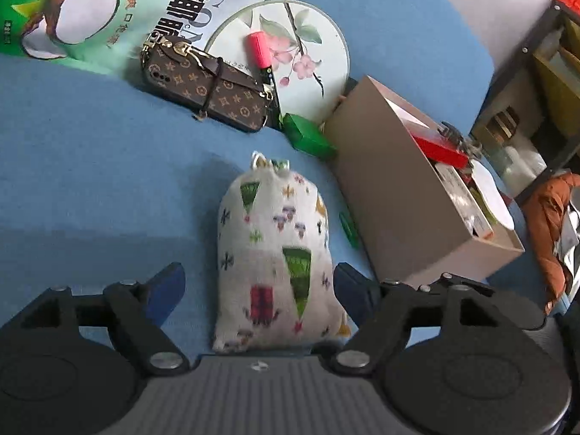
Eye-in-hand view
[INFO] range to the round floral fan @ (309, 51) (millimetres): 367
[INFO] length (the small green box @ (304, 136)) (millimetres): 79
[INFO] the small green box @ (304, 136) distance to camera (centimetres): 38
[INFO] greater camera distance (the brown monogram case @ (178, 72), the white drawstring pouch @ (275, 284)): brown monogram case
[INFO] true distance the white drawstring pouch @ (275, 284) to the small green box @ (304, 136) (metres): 0.24
